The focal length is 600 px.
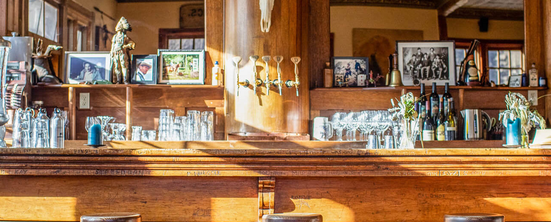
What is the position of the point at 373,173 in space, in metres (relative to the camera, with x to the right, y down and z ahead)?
(0.39, 0.25, 2.44)

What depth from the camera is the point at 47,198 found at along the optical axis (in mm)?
2517

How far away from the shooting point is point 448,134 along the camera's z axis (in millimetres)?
4608

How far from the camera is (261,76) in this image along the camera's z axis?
4522 mm

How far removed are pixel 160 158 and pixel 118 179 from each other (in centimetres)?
22

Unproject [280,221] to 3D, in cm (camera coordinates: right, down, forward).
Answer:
(2, 39, 210)

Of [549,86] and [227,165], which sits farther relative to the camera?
[549,86]

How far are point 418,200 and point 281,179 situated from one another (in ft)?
1.89

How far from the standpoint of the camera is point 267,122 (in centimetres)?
451

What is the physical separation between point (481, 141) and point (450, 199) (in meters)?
2.21

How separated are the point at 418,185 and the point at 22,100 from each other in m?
3.22

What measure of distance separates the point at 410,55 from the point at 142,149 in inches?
116

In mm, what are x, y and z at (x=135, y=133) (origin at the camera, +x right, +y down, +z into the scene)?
(-1046, 169, 4515)

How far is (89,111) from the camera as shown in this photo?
4.80m

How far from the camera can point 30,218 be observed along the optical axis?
2514mm

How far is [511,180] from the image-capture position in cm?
253

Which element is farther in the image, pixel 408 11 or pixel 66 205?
pixel 408 11

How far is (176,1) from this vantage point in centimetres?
497

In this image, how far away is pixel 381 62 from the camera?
4.87 m

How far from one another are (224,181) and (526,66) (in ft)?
10.8

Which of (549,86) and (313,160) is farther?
(549,86)
